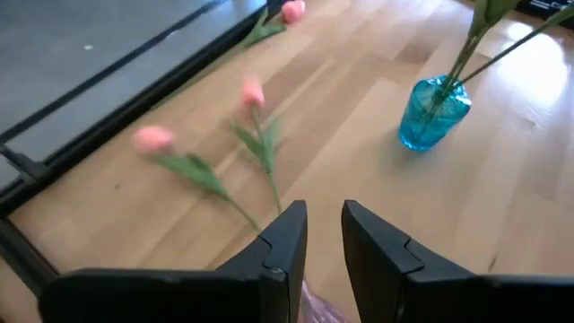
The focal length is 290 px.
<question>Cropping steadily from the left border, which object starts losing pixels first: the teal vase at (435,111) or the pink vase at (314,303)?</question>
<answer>the pink vase</answer>
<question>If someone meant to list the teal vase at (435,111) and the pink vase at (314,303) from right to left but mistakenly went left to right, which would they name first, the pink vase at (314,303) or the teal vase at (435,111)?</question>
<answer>the pink vase</answer>
